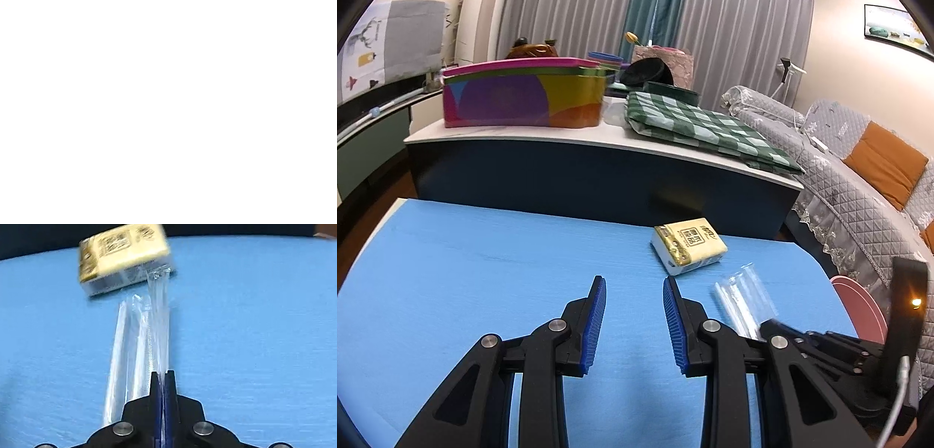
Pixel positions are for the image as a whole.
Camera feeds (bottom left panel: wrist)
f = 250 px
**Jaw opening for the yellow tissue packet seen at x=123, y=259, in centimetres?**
7.3 centimetres

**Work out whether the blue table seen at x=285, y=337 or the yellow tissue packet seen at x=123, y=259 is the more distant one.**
the yellow tissue packet

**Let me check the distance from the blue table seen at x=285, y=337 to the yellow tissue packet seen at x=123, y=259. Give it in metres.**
0.125 metres

